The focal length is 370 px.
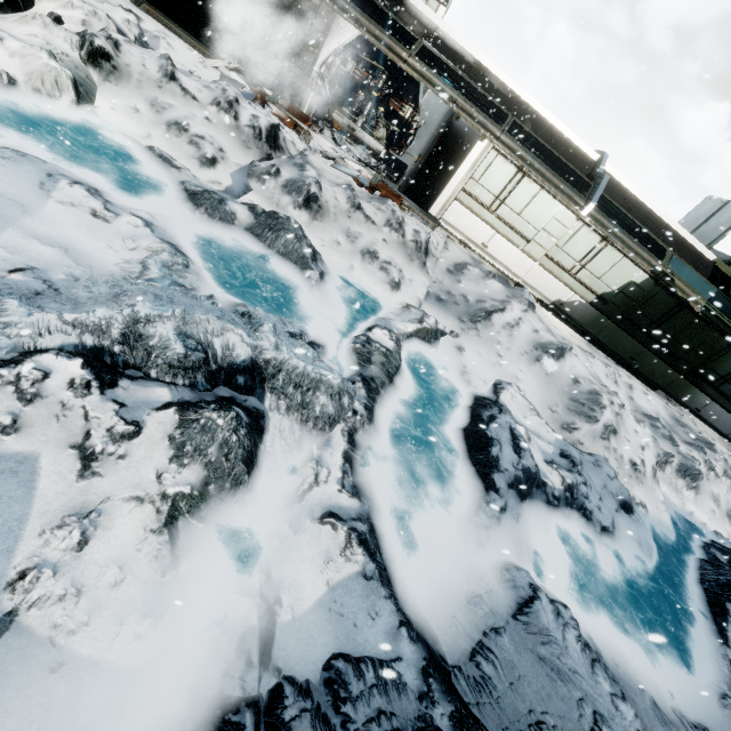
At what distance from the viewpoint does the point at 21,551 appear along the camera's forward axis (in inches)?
97.7

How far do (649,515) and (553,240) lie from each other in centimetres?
856

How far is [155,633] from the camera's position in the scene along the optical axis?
2793mm

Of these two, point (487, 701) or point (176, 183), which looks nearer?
point (487, 701)

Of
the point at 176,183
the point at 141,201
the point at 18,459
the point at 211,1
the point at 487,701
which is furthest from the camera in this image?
the point at 211,1

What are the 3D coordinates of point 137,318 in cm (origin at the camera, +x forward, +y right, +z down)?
(384, -239, -50)

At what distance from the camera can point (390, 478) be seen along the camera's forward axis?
5285 millimetres

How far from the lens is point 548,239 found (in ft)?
40.3

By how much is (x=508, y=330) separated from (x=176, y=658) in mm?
9595

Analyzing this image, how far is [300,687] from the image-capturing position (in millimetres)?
2838

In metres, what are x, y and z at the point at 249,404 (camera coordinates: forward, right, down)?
(4.30, -1.37, 0.46)

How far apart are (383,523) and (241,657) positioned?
206cm

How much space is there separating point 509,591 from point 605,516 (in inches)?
151

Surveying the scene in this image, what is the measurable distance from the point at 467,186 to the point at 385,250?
4768 mm

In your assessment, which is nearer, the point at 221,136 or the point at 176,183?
the point at 176,183

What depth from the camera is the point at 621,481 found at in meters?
8.87

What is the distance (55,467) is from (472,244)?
42.0 feet

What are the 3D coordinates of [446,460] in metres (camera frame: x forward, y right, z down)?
(6.16, 1.36, 1.61)

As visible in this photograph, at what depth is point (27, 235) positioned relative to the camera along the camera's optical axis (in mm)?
4344

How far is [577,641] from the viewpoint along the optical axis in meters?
4.48

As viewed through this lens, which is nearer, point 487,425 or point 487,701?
point 487,701

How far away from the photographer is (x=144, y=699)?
8.45ft

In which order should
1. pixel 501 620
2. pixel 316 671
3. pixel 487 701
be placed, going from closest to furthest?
pixel 316 671
pixel 487 701
pixel 501 620
